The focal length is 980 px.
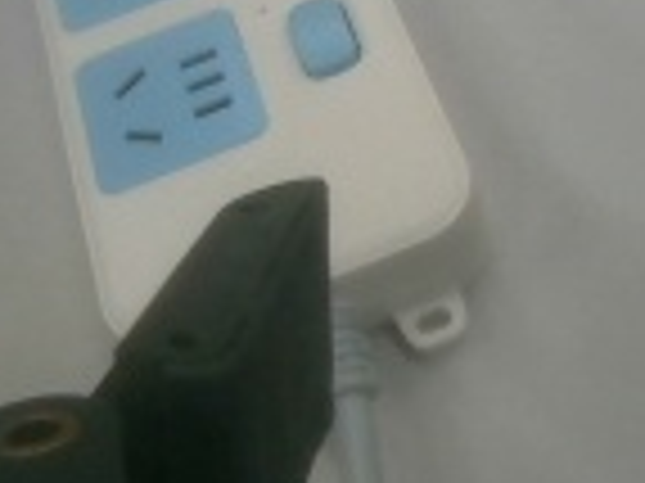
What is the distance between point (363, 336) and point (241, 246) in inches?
3.80

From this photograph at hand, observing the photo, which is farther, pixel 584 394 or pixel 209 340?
pixel 584 394

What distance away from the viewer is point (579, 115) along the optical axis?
21.3cm

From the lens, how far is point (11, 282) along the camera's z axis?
0.745 feet

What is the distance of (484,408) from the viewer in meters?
0.191

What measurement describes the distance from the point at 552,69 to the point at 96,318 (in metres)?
0.114

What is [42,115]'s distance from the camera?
0.804 feet

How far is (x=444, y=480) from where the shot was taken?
18.7cm

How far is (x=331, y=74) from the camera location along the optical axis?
7.56 inches

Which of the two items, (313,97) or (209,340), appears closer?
(209,340)

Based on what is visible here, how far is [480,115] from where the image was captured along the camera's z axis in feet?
0.718

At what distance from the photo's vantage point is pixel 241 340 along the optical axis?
0.076 m

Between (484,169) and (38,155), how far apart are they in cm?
10.4

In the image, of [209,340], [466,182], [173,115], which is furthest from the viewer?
[173,115]

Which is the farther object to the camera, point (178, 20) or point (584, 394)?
point (178, 20)

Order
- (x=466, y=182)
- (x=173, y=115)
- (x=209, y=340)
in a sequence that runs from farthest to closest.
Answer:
1. (x=173, y=115)
2. (x=466, y=182)
3. (x=209, y=340)

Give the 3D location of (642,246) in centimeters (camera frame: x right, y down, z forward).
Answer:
(6.7, 0.1, 19.7)

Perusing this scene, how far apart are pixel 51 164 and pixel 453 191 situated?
4.20 inches

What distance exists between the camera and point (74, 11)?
217 mm

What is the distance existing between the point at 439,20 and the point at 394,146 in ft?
0.209

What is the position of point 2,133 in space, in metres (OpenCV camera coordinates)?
(-0.074, -0.026, 0.245)

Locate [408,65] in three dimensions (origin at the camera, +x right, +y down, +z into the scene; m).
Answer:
(0.017, -0.034, 0.188)

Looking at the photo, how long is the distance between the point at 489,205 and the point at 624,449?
0.058 meters
